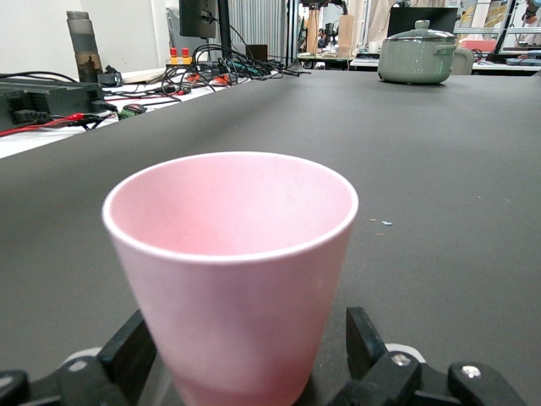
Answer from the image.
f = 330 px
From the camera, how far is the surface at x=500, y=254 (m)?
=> 0.214 m
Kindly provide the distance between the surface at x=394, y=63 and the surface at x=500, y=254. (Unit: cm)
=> 106.5 cm
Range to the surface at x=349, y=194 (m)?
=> 0.101 m
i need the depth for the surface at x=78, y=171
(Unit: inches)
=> 13.6 in
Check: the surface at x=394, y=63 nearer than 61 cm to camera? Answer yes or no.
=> no
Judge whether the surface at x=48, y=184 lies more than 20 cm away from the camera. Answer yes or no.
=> yes
